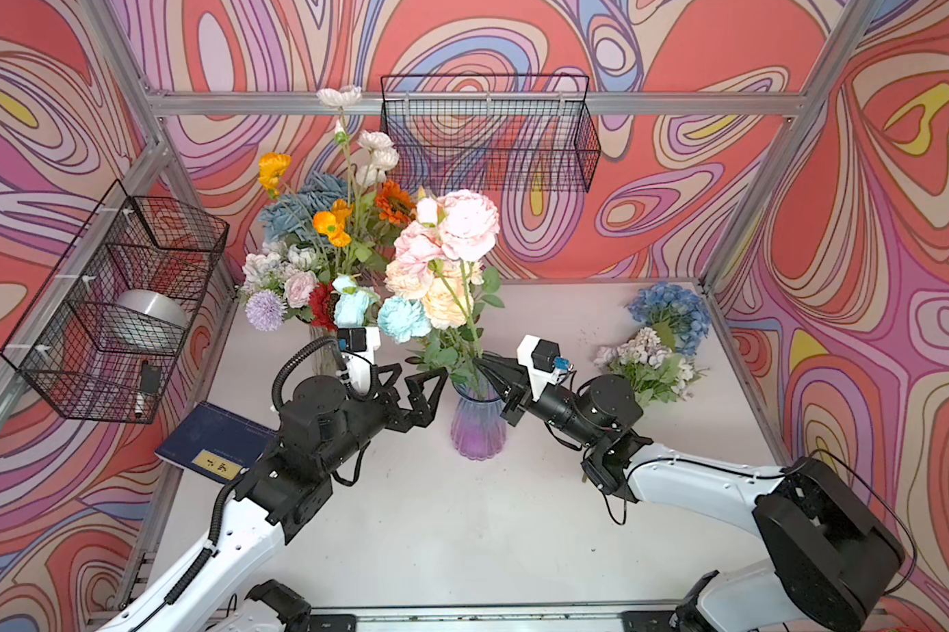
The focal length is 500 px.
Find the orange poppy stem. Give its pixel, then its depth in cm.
(330, 223), 72.3 cm
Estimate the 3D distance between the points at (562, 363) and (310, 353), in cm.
30.8
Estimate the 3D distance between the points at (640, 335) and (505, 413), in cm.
44.0
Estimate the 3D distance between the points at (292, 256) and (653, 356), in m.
0.705
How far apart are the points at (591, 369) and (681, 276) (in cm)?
43.2
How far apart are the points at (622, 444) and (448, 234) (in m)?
0.383
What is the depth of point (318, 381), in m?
0.563
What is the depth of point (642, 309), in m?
1.157
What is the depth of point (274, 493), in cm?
53.6
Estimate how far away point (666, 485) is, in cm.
58.7
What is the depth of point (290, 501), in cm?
52.8
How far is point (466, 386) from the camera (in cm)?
82.9
